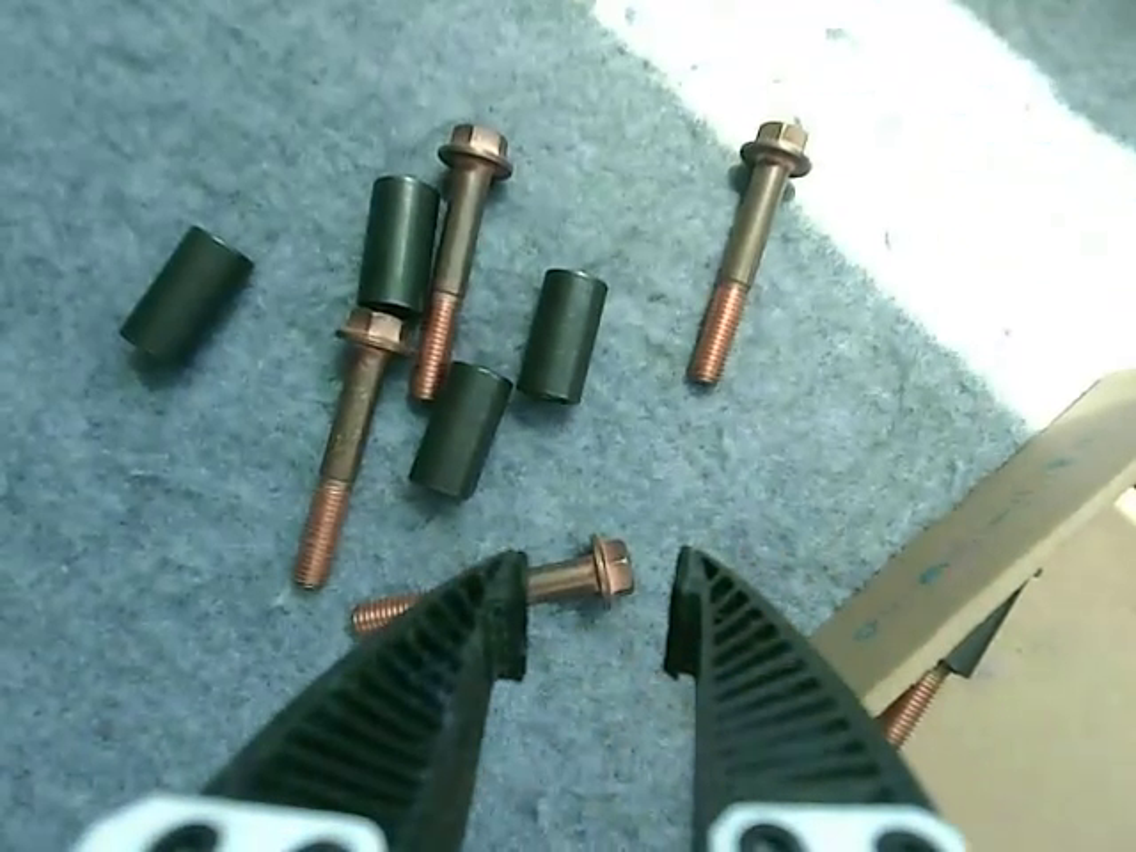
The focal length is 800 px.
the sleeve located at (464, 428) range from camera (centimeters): 20.6
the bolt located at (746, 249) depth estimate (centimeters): 22.2
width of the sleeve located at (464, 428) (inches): 0.7
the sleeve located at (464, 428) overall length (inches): 1.3
